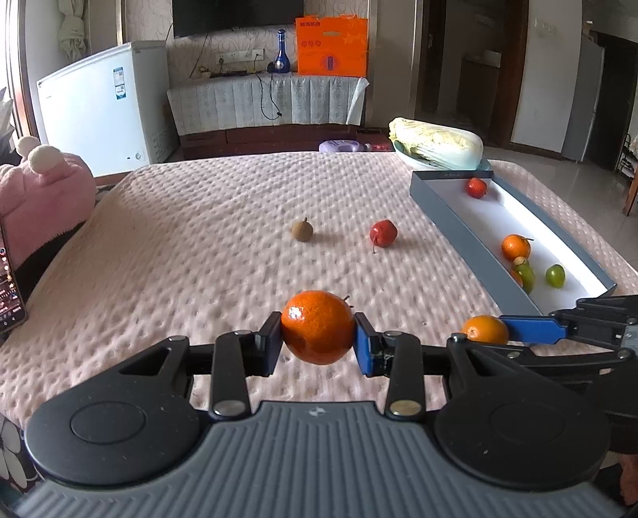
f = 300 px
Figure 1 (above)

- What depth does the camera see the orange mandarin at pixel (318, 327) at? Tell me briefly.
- It's about 13.2 cm away.
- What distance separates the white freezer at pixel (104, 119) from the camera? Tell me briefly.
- Roughly 133.7 cm.
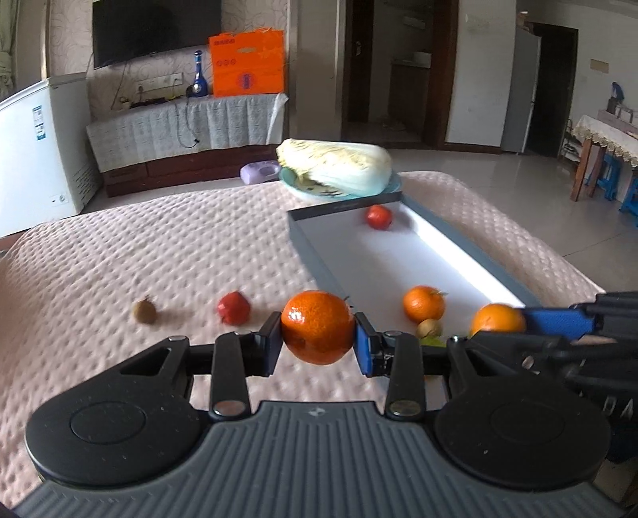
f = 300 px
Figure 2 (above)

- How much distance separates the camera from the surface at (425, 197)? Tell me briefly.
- Roughly 50.3 cm.
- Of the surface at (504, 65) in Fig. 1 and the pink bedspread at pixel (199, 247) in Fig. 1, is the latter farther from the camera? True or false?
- false
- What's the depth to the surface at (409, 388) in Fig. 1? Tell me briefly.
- The depth is 6.8 cm.
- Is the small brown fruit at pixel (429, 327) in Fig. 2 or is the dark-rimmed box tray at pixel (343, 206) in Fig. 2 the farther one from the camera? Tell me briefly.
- The dark-rimmed box tray sits farther back.
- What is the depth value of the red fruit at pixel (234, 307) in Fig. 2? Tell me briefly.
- About 25.6 cm.
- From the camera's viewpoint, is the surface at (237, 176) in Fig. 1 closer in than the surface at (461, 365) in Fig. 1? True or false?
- false
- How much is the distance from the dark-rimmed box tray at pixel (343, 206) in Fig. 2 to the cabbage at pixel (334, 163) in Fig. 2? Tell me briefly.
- Estimated: 10.4 cm.
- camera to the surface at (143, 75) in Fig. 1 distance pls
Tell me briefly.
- Somewhere near 132.0 cm.
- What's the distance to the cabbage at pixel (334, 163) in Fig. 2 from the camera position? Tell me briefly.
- Estimated at 45.7 cm.
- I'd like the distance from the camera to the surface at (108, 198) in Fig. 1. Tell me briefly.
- That's 44.5 cm.
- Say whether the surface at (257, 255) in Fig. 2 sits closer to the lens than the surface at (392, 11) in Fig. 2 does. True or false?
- true
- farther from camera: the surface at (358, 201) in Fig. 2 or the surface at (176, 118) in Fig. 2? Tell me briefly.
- I'd go with the surface at (176, 118) in Fig. 2.
